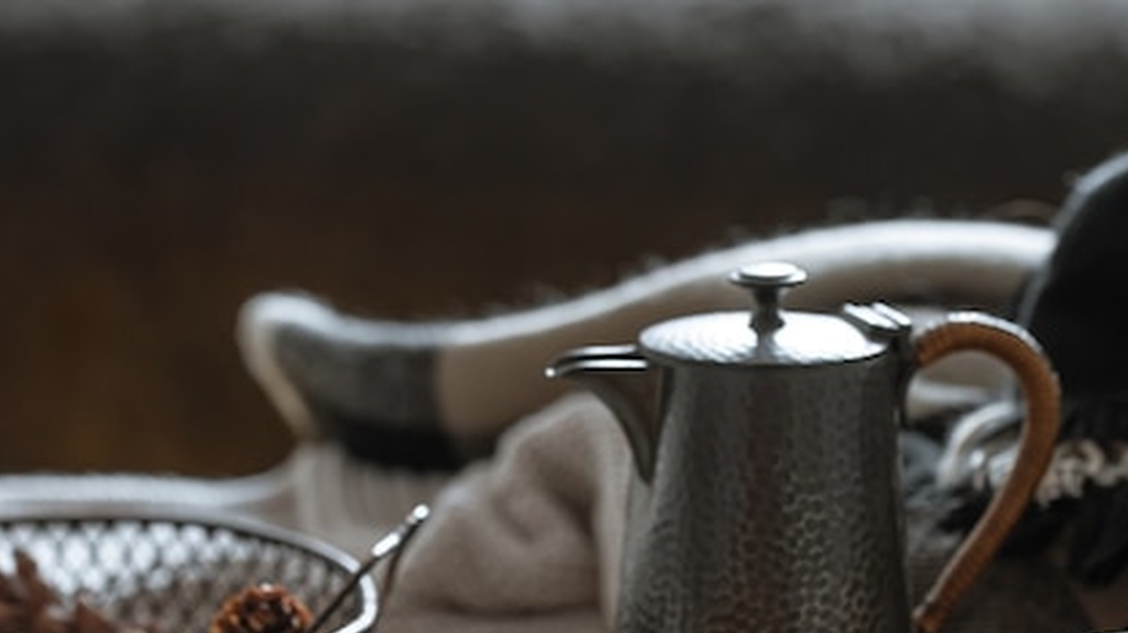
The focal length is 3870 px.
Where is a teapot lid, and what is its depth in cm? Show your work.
Location: (774, 328)
Edges: (642, 334), (910, 325)
Size in pixels = √((910 - 642)² + (334 - 325)²) = 268 px
Actual size ≈ 8.4 cm
Distance from the camera = focal length × actual size / size in pixels = 3870 × 8.4 / 268 = 121.3 cm
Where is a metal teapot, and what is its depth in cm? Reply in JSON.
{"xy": [802, 523], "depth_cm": 120.3}
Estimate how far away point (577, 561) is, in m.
1.43
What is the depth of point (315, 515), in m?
1.59
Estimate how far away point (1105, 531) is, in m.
1.30
